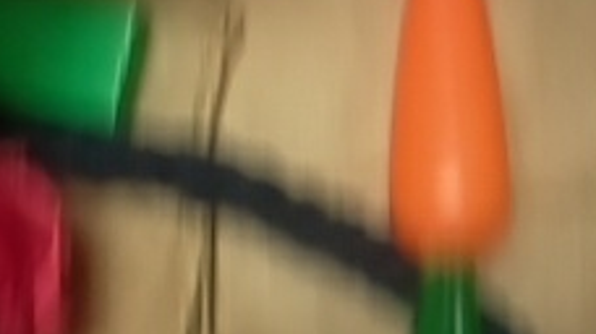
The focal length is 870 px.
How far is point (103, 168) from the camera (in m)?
0.212
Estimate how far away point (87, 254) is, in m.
0.222
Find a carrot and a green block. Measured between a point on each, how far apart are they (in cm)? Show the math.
Carrot: pixel (448, 92), depth ≈ 20.0 cm
Green block: pixel (40, 48), depth ≈ 21.3 cm
Gap across the image ≈ 9.9 cm
Depth gap = 21.3 - 20.0 = 1.3 cm
Total distance = √(gap across the image² + depth gap²) = √(9.9² + 1.3²) = 10.0 cm
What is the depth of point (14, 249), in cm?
19.6
